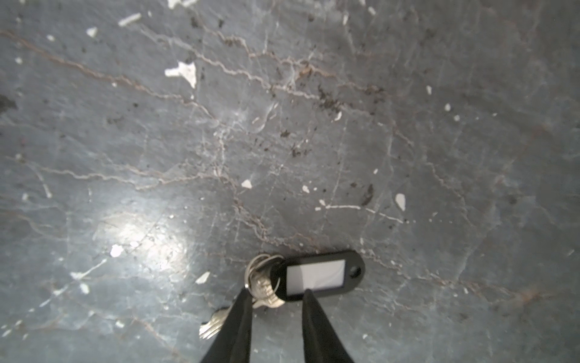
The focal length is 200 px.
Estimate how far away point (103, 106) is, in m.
0.073
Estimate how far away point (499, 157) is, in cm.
10.7
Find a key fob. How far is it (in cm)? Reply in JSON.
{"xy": [331, 274], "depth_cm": 10.2}
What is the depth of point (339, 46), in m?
0.083
